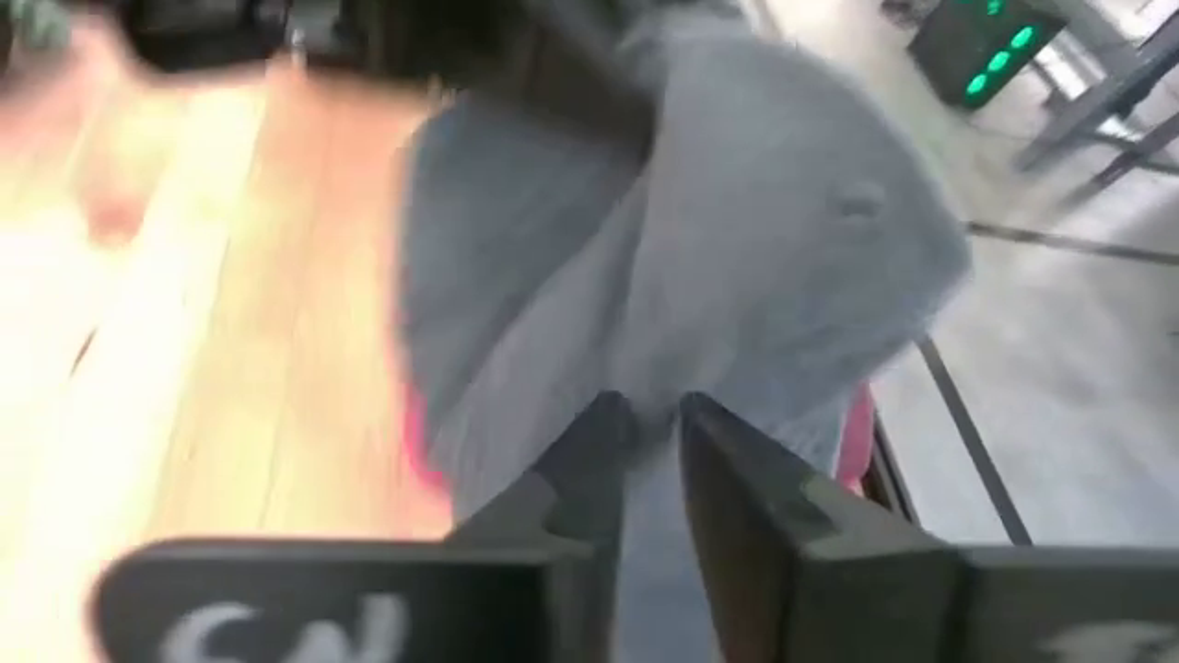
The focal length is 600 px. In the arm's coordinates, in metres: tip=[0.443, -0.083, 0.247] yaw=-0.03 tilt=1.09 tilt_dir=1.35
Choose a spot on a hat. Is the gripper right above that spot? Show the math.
Hat: at (645, 371)
Where the gripper would land: (643, 438)
Gap right in the picture ≈ 0.000 m
Gap up in the picture ≈ 0.011 m
Picture right, in the arm's axes = (cos(yaw), sin(yaw)) = (cos(-0.03), sin(-0.03)) = (1.000, -0.030)
Picture up, in the arm's axes = (-sin(yaw), cos(yaw)) = (0.030, 1.000)
Move = gap right × picture right + gap up × picture up = 0.000 × (1.000, -0.030) + 0.011 × (0.030, 1.000) = (0.000, 0.011) m
New position = tip + move = (0.443, -0.083) + (0.000, 0.011) = (0.443, -0.072) m
Length of the move = √(0.000² + 0.011²) = 0.011 m
Lined up (within 0.02 m)? 0.011 < 0.02, so yes
